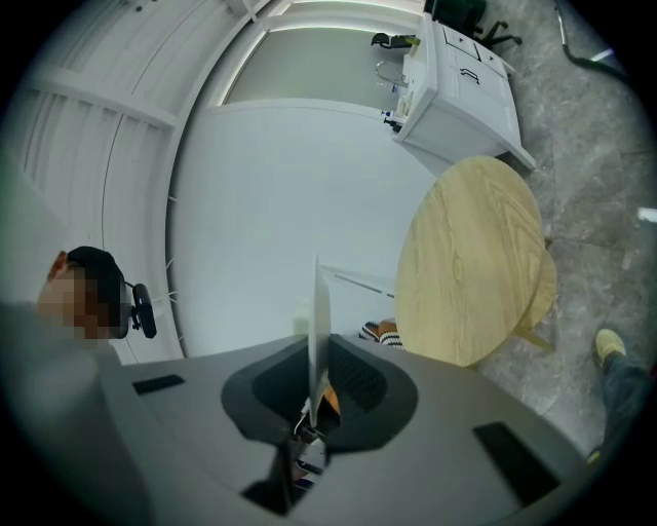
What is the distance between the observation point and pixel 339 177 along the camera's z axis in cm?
91.9

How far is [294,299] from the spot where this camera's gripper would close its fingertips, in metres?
1.10

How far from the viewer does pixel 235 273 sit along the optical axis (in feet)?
3.76

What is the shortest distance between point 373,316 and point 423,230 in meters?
0.81

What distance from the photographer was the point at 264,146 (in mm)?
905

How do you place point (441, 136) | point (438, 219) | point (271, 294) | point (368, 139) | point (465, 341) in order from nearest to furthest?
point (465, 341) < point (438, 219) < point (441, 136) < point (368, 139) < point (271, 294)

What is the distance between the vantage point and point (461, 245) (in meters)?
0.30

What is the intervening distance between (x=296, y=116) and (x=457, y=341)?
1385 millimetres

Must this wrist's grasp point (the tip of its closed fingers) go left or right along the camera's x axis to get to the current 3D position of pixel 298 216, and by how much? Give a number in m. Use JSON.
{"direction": "left", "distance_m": 0.208}

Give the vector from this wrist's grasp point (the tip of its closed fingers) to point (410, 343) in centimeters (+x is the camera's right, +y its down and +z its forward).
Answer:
(24.5, 19.7, 30.5)

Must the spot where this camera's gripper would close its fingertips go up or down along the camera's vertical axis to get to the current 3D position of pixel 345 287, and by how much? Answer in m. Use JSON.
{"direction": "down", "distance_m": 0.131}

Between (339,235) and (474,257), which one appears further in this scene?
(339,235)

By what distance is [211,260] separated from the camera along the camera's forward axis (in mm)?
1144

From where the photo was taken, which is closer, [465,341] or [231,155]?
[465,341]

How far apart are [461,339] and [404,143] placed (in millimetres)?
1108

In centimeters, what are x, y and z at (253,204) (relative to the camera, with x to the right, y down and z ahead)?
(-54.9, -39.4, 100.9)

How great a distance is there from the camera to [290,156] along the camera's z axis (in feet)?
2.99

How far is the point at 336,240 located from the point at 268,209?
51.4 centimetres

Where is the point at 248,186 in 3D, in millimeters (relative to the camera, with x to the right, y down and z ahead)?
(-581, -527, 980)

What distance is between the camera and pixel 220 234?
1084 mm

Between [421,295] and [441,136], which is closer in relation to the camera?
[421,295]

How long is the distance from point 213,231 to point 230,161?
22.17 inches

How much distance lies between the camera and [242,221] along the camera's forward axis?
104.3cm

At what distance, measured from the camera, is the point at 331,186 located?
93.8cm

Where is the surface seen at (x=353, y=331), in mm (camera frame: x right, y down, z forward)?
(178, 552, 1160)

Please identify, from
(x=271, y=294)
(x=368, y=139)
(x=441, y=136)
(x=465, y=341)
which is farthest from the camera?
(x=271, y=294)

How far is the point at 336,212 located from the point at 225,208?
2.766 feet
